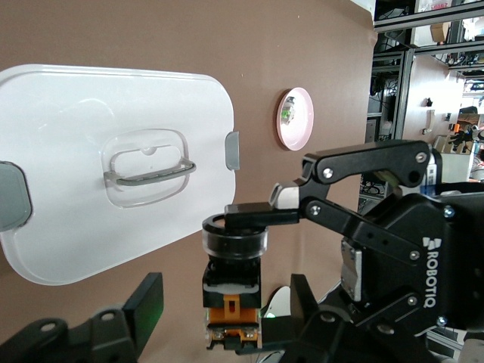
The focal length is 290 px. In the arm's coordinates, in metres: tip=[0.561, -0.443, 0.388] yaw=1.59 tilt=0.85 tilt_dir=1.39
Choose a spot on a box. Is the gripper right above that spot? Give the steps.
Box: pixel (91, 151)
Where the gripper would land: (226, 295)
Offset right in the image: about 0.030 m, after correcting for the viewing angle (in raw pixels, the point is left of the landing spot)
Offset up in the image: about 0.061 m
Image right, in the arm's axes = (cos(yaw), sin(yaw)) = (cos(1.59), sin(1.59)) = (-0.019, 1.000)
Image up, in the arm's axes = (-sin(yaw), cos(yaw)) = (-1.000, -0.019)
Move = offset right * image right + offset up * image up = 0.030 * (-0.019, 1.000) + 0.061 * (-1.000, -0.019) = (-0.062, 0.029) m
New position = tip + move = (0.561, -0.443) + (-0.062, 0.029) = (0.499, -0.414) m
Distance to move = sqrt((-0.062)^2 + 0.029^2) = 0.068 m
Lined up (within 0.02 m)? 0.068 >= 0.02, so no
